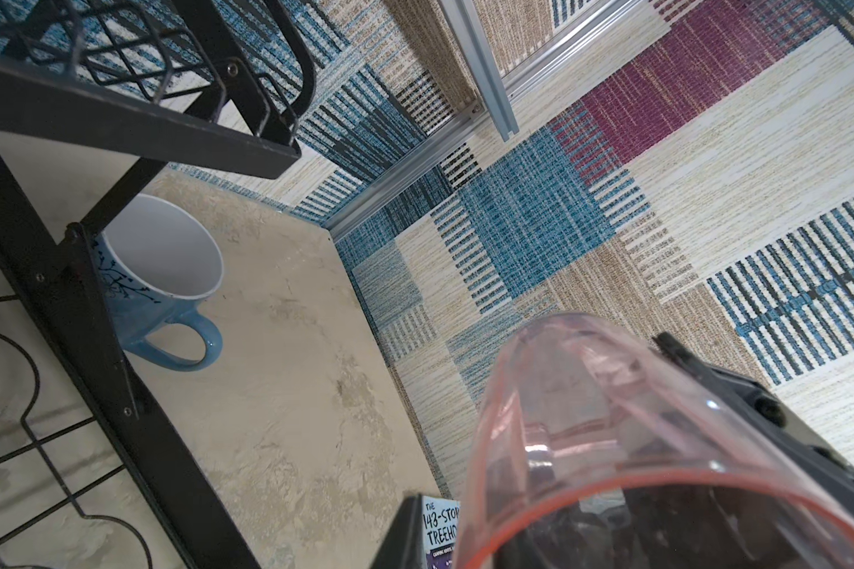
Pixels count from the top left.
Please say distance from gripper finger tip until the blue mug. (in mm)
About 251 millimeters.
